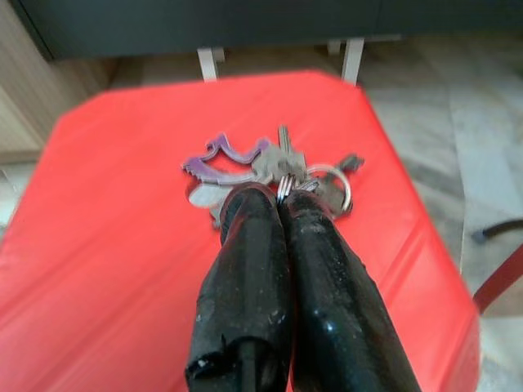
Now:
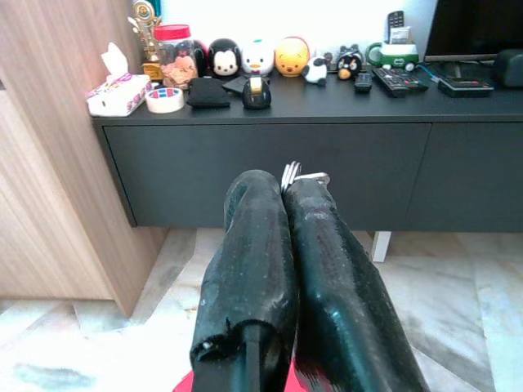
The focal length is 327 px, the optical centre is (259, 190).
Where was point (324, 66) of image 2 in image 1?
out of view
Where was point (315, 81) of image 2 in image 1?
out of view
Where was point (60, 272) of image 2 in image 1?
out of view
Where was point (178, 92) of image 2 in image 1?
out of view
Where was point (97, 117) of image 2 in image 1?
out of view
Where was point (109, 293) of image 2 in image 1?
[34, 141]
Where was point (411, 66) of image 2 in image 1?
out of view
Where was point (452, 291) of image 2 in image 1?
[425, 115]
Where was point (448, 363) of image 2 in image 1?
[419, 177]
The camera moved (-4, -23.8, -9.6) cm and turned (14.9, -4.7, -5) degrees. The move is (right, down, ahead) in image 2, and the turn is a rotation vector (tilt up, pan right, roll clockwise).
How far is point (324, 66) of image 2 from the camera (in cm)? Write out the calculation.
Match in image 1: out of view, so can't triangulate
Estimated depth ≈ 89.7 cm
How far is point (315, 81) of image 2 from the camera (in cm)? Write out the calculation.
Match in image 1: out of view, so can't triangulate
Estimated depth ≈ 90.6 cm
